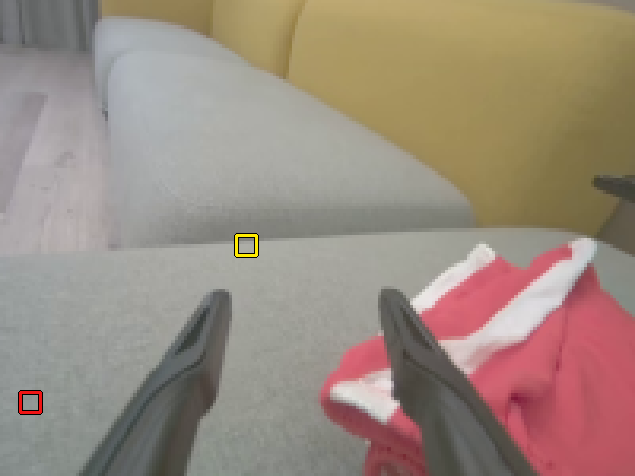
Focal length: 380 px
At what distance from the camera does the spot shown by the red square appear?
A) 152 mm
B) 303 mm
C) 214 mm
A)
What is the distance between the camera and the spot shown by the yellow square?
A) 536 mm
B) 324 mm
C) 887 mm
B)
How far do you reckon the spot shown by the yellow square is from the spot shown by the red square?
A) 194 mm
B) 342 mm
A)
